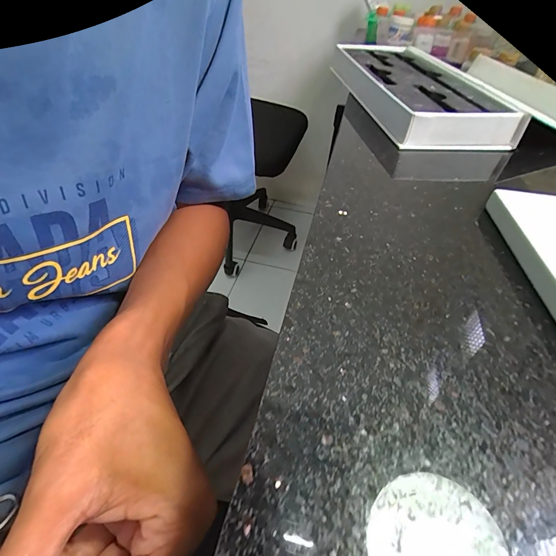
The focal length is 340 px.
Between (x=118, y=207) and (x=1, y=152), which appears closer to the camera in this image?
(x=1, y=152)

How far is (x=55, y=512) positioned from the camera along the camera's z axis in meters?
0.125

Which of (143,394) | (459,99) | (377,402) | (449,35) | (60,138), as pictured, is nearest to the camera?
(377,402)

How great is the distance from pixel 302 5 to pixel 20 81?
140.4 cm

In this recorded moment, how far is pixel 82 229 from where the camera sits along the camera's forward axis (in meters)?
0.218

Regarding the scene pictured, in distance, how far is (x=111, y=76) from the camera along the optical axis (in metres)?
0.189

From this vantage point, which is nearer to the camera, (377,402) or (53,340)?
(377,402)

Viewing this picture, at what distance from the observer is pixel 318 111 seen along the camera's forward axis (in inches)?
48.59

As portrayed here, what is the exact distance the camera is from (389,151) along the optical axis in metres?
0.263

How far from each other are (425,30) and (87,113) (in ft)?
3.107

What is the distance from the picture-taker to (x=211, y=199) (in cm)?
33.3

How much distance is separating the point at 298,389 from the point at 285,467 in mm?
23

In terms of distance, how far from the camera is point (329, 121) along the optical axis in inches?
46.62

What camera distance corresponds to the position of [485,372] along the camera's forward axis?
11.6cm

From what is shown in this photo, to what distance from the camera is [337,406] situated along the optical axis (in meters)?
0.104

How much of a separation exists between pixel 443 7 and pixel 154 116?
111.6 centimetres

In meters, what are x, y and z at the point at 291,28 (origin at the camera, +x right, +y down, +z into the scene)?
(0.049, -0.927, 1.273)

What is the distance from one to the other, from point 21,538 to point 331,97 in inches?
51.93

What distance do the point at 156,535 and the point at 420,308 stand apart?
13.2 cm

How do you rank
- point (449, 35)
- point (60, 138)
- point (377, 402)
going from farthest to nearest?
1. point (449, 35)
2. point (60, 138)
3. point (377, 402)

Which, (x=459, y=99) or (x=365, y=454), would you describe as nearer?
(x=365, y=454)

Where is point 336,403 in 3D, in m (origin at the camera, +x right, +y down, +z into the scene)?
(0.018, 0.038, 0.105)

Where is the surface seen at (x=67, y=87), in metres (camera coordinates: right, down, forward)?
(-0.108, -0.098, 0.176)
